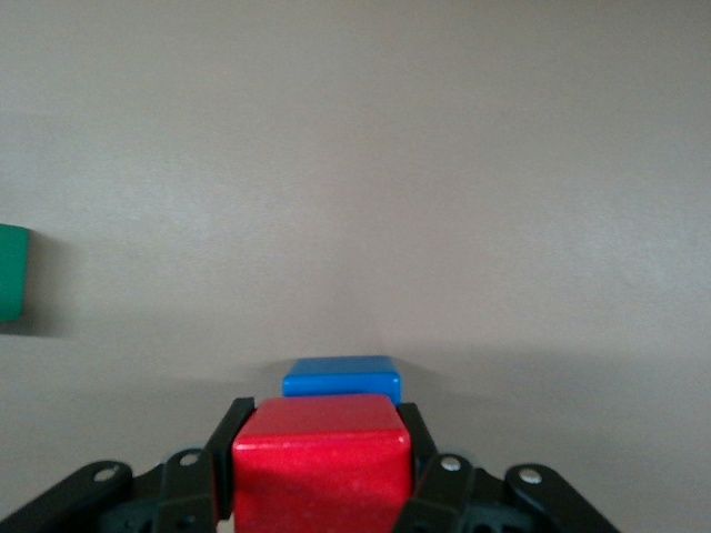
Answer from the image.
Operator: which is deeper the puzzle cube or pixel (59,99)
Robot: puzzle cube not visible
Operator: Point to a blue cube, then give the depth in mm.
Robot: (341,375), 185 mm
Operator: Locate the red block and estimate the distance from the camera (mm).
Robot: (320,461), 125 mm
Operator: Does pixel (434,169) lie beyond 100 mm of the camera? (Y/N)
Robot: Y
